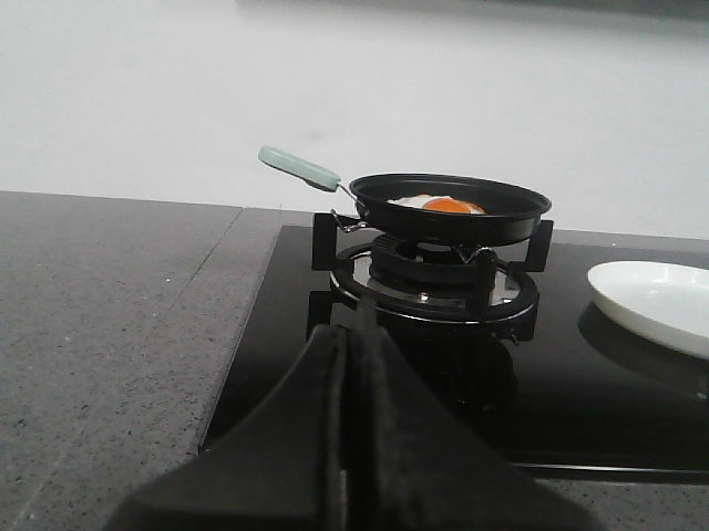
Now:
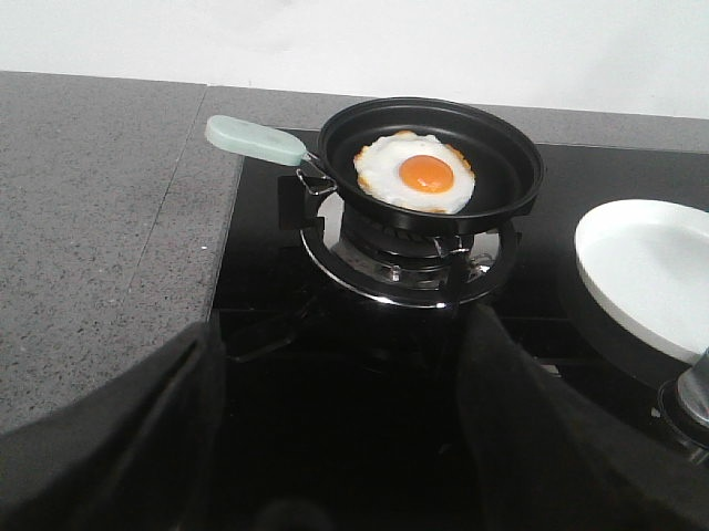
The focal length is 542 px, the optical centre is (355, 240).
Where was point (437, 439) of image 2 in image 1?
[480, 404]
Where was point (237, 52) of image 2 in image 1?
[271, 178]
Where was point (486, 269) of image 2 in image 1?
[510, 301]
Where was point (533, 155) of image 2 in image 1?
[536, 198]
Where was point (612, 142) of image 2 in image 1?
[610, 246]
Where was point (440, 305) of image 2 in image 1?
[469, 322]
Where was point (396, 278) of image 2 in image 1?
[423, 301]
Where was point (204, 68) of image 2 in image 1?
[241, 192]
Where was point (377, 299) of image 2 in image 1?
[405, 316]
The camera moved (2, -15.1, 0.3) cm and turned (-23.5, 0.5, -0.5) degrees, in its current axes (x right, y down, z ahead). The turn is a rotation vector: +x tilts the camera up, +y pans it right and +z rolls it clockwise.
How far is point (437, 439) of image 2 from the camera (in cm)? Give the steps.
Same point in image 1: (480, 404)
Lens distortion: small
Corrected for the turn = (480, 404) rotated by (23.5, -0.5, 0.5) degrees = (470, 178)
Disparity in y = 178 - 439 = -261 px
Pixels from centre = 178 - 240 = -62 px
Depth = (focal length × move down - pixels from centre × move ahead) / disparity = (542 × (-15.1) - (-62) × 0.3) / (-261) = (-8184.2 - (-18.6)) / (-261) = -8165.6 / (-261) = 31.3 cm
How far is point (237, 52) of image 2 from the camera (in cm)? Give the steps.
Same point in image 1: (271, 178)
Lens distortion: small
Corrected for the turn = (271, 178) rotated by (23.5, -0.5, 0.5) degrees = (255, -74)
Disparity in y = -74 - 52 = -126 px
Pixels from centre = -74 - 240 = -314 px
Depth = (focal length × move down - pixels from centre × move ahead) / disparity = (542 × (-15.1) - (-314) × 0.3) / (-126) = (-8184.2 - (-94.2)) / (-126) = -8090 / (-126) = 64.2 cm
